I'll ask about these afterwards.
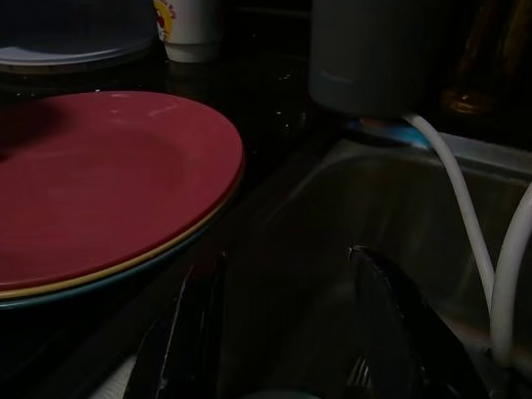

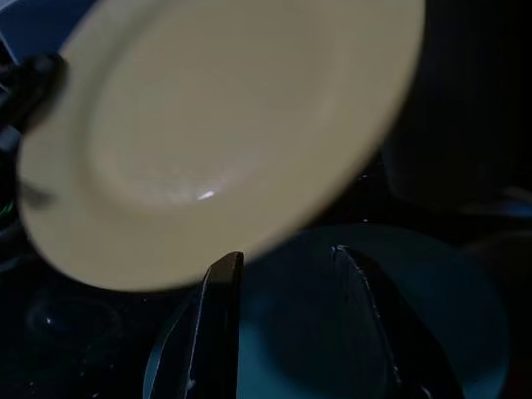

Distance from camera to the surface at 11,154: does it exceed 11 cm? Yep.
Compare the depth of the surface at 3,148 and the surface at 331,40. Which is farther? Looking at the surface at 3,148 and the surface at 331,40, the one further back is the surface at 3,148.
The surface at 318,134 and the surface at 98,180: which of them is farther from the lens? Between the surface at 98,180 and the surface at 318,134, the one that lies farther from the camera is the surface at 98,180.
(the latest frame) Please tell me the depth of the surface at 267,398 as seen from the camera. The surface at 267,398 appears at a camera distance of 21.5 cm.
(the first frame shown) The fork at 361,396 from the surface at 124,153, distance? As the crow flies, the fork at 361,396 to the surface at 124,153 is 29.7 cm.
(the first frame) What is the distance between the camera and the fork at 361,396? The camera depth at the fork at 361,396 is 35.8 cm.
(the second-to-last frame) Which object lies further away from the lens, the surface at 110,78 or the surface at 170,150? Depth comparison of the surface at 110,78 and the surface at 170,150: the farther is the surface at 110,78.
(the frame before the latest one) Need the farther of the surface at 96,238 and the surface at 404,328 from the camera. Between the surface at 96,238 and the surface at 404,328, the more distant from the lens is the surface at 96,238.
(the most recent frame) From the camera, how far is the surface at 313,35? The camera is separated from the surface at 313,35 by 18.6 cm.
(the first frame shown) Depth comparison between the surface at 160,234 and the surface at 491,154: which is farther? Of the two, the surface at 160,234 and the surface at 491,154, the farther is the surface at 491,154.
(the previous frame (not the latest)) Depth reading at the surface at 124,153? The camera's distance to the surface at 124,153 comes out to 28.2 cm.
